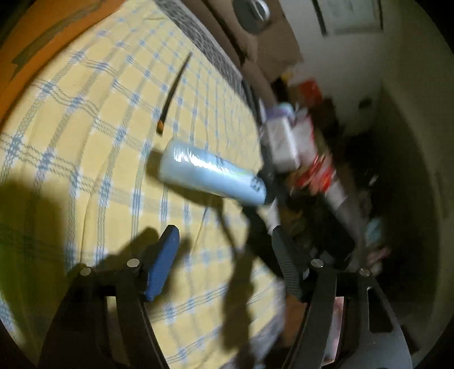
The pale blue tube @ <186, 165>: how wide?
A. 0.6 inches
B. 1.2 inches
B
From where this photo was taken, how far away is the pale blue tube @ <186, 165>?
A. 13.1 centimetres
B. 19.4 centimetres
A
